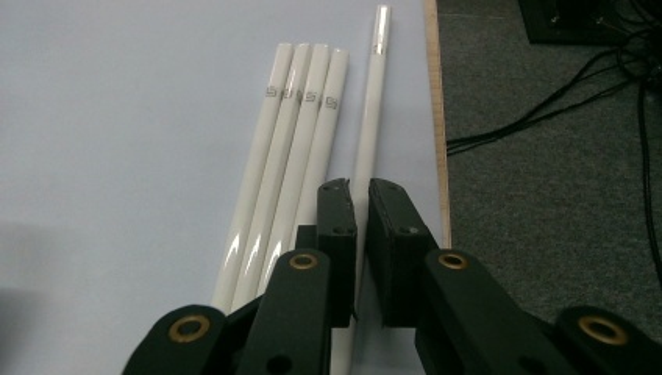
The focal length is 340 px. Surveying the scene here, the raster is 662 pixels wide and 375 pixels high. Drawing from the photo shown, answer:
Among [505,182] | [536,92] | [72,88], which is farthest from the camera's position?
[536,92]

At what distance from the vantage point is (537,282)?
775 millimetres

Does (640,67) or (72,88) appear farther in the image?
(640,67)

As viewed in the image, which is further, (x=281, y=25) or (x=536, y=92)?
(x=536, y=92)

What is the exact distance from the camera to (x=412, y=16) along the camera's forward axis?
16.8 cm

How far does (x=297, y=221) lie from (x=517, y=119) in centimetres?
106.5

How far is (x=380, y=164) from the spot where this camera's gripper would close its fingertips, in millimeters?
24

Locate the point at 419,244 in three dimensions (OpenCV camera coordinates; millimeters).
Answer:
(19, 12, 74)

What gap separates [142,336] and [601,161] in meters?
1.146

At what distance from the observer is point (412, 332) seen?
0.097 meters

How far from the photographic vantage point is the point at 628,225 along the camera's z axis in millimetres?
830

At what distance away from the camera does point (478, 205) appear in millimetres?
869

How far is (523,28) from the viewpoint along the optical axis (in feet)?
3.850

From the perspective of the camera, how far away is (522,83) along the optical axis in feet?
3.466

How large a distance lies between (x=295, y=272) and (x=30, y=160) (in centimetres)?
13.5

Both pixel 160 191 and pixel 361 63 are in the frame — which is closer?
pixel 160 191

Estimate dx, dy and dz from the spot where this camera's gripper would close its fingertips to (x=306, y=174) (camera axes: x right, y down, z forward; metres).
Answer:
(-0.017, -0.011, 0.009)

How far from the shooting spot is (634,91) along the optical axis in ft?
3.372

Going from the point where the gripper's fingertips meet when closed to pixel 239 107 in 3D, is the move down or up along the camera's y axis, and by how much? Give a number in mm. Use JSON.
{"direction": "up", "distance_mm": 41}

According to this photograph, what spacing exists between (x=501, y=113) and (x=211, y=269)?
1.078 meters

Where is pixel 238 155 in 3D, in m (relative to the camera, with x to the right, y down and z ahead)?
(-0.036, -0.012, 0.133)

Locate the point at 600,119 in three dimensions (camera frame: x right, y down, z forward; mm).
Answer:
(790, -197, 983)

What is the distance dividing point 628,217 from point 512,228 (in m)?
0.292

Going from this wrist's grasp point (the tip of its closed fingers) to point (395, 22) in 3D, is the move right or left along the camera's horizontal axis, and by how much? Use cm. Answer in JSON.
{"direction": "right", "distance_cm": 2.4}

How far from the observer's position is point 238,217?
0.116 m

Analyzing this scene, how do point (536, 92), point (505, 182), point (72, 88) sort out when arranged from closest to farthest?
point (72, 88)
point (505, 182)
point (536, 92)

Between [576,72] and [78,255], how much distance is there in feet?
4.432
